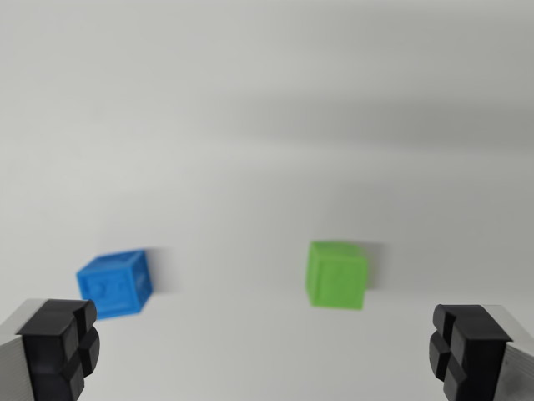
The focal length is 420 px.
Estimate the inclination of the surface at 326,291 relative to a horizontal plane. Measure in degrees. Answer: 5°
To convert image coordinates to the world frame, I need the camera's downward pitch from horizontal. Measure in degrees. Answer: 80°
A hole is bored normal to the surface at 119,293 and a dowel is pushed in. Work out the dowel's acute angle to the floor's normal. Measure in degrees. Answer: 5°
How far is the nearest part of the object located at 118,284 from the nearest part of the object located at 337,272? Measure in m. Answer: 0.165 m
